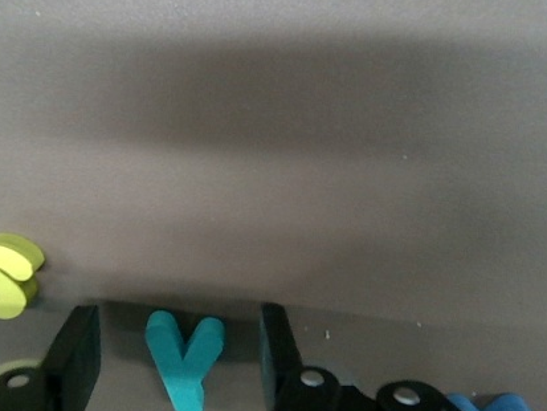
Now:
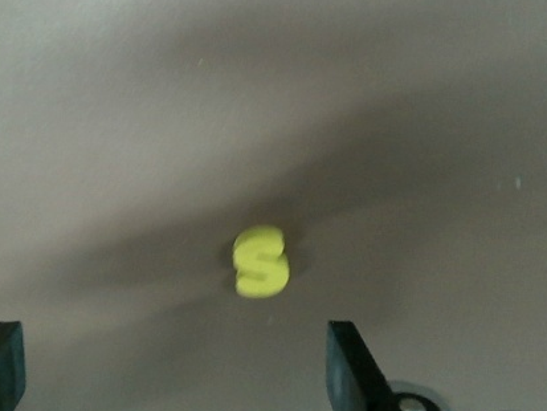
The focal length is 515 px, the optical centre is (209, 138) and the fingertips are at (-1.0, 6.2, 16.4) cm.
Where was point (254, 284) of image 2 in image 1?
out of view
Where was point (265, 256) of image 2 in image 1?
[7, 272]
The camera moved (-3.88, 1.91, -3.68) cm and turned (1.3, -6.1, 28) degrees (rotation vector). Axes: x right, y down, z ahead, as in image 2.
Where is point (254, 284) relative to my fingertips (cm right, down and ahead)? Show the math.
Match in image 1: out of view, so can't triangulate
Estimated depth ≈ 19.5 cm
Right of the camera = (x - centre x) × depth / focal length = (254 - 209) × 19.5 / 515 = 1.7 cm
Down from the camera = (y - centre y) × depth / focal length = (284 - 138) × 19.5 / 515 = 5.5 cm
From the fingertips = (right, down, depth) - fingertips = (1.7, 5.5, 19.5) - (-1.0, 6.2, 16.4) = (2.7, -0.7, 3.1) cm
Between the fingers? no
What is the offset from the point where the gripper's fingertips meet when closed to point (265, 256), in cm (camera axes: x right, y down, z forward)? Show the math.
Match in image 1: (7, 272)
Lens distortion: small
Corrected for the turn = (7, 272) rotated by (-1.3, 6.1, -28) degrees = (151, 345)
Disparity in x = 151 - 265 = -114 px
Pixels from centre = 151 - 209 = -58 px
Depth = (focal length × move right - pixels from centre × move ahead) / disparity = (515 × (-3.88) - (-58) × (-3.68)) / (-114) = (-1998.2 - 213.44) / (-114) = -2211.64 / (-114) = 19.4 cm
Right of the camera = (x - centre x) × depth / focal length = (265 - 209) × 19.4 / 515 = 2.1 cm
Down from the camera = (y - centre y) × depth / focal length = (256 - 138) × 19.4 / 515 = 4.4 cm
From the fingertips = (right, down, depth) - fingertips = (2.1, 4.4, 19.4) - (-1.0, 6.2, 16.4) = (3.1, -1.8, 3.0) cm
Between the fingers? no
